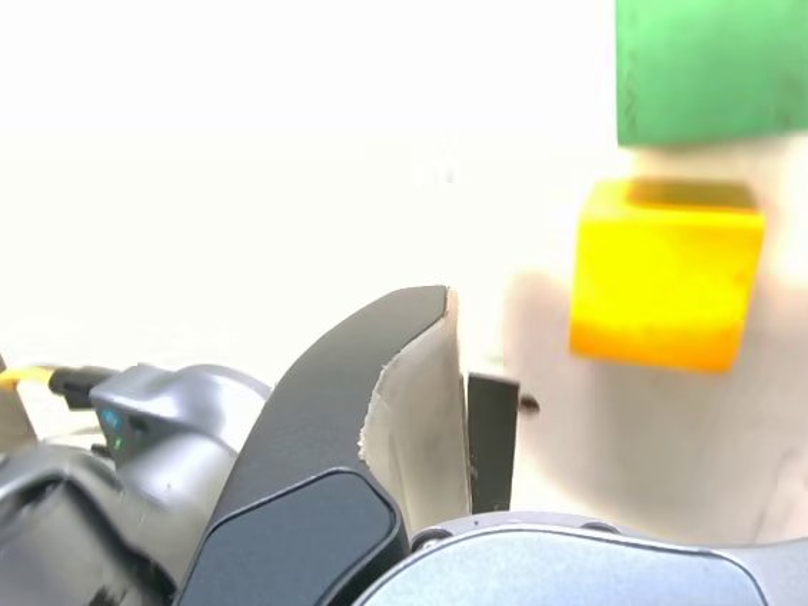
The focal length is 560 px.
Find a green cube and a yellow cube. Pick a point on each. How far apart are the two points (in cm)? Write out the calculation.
Green cube: pixel (727, 69), depth: about 10.8 cm
Yellow cube: pixel (665, 270), depth: about 13.0 cm
Difference across the image: about 3.7 cm
Depth difference = 13.0 - 10.8 = 2.2 cm
Straight-line distance = sqrt(difference across the image^2 + depth difference^2) = sqrt(3.7^2 + 2.2^2) = 4.3 cm
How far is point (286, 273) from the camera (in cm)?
22.0
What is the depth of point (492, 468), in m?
0.230
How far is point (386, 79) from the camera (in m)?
0.172
